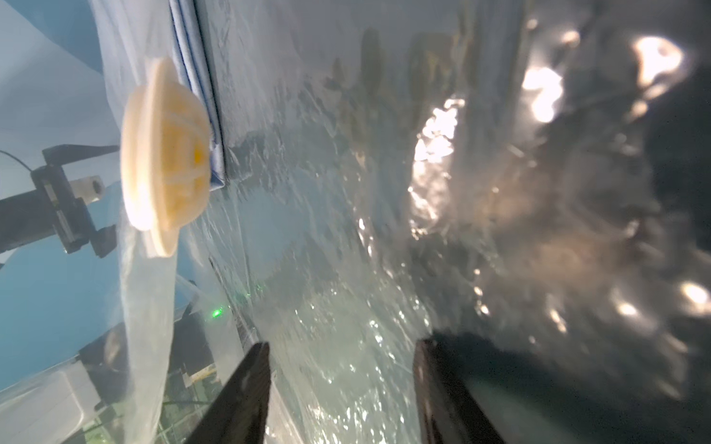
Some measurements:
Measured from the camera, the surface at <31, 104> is 0.45 m away.
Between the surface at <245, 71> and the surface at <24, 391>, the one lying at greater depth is the surface at <24, 391>.
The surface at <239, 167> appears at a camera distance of 0.21 m.
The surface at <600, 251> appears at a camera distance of 0.05 m.
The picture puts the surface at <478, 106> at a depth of 0.06 m.
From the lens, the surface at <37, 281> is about 0.56 m away.
